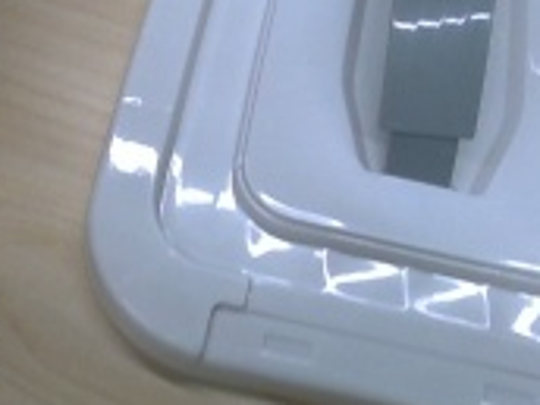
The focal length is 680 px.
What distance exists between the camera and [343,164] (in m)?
0.191

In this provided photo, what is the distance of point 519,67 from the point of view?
21.6 cm

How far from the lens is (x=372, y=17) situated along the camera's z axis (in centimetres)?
21.8

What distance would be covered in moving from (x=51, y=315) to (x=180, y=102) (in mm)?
68

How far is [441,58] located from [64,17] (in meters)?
0.113

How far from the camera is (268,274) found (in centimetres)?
17.8

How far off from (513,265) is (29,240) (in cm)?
12.9

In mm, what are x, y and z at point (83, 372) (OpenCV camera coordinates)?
(-46, 42, 166)

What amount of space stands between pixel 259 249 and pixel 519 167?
0.262ft

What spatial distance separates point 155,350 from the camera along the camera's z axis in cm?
16.4

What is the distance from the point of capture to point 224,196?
0.185 meters

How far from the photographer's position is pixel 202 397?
16.7cm

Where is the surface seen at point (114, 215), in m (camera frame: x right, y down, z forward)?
(-0.040, 0.003, 0.173)

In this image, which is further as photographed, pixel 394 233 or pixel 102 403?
pixel 394 233

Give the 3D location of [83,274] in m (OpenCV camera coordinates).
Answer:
(-0.049, 0.019, 0.176)

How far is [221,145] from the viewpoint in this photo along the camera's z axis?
190 mm

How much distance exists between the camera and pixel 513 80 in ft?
0.700

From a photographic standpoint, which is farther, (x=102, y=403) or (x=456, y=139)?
(x=456, y=139)

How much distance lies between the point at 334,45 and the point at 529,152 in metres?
0.065

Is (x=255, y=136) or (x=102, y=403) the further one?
(x=255, y=136)

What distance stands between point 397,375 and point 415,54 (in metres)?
0.080
